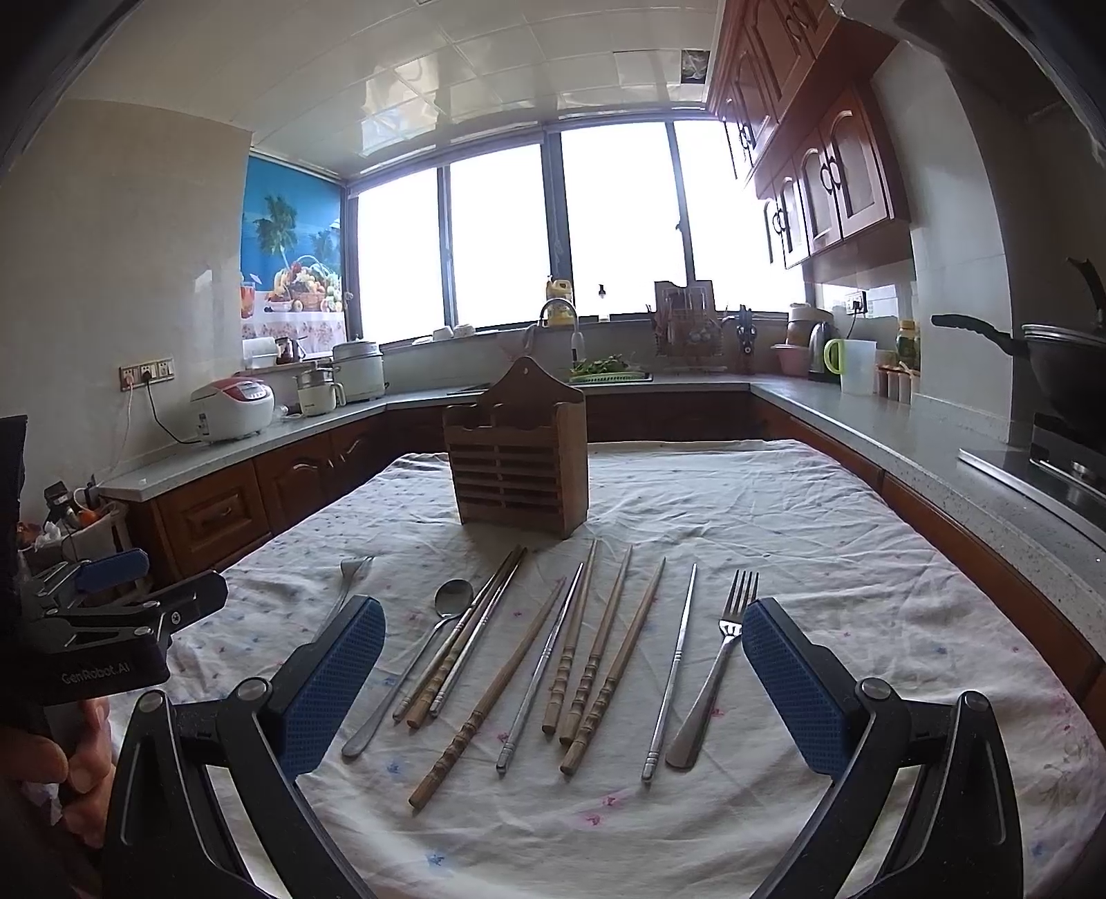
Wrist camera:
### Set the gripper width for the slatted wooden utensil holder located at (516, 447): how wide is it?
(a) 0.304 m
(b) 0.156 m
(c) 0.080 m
(b)

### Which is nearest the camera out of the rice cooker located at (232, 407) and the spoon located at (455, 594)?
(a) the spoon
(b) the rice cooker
(a)

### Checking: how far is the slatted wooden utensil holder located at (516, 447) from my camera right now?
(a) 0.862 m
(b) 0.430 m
(b)

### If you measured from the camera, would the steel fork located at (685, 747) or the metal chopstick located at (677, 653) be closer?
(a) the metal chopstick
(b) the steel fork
(b)

